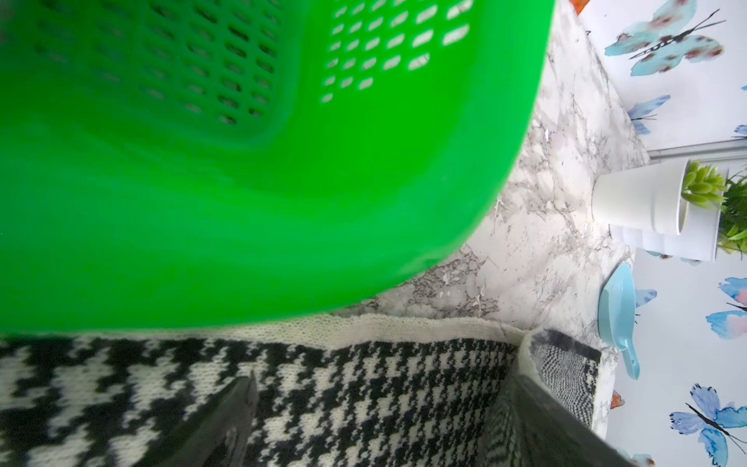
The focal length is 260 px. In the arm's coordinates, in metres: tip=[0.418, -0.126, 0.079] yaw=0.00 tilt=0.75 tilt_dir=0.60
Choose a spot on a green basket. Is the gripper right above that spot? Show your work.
Green basket: pixel (211, 117)
Where the gripper would land: (310, 330)
Gap right in the picture ~ -0.041 m
Gap up in the picture ~ 0.096 m
Picture right, in the arm's axes = (cos(yaw), sin(yaw)) = (cos(0.00), sin(0.00)) = (1.000, 0.000)
Picture up, in the arm's axes = (-sin(yaw), cos(yaw)) = (0.000, 1.000)
Move = gap right * picture right + gap up * picture up = -0.041 * (1.000, 0.000) + 0.096 * (0.000, 1.000) = (-0.041, 0.096) m
Goal = tip + move = (0.418, -0.126) + (-0.041, 0.096) = (0.377, -0.030) m
Length of the move = sqrt((-0.041)**2 + 0.096**2) = 0.104 m
Lined up (within 0.02 m)? 0.104 >= 0.02, so no
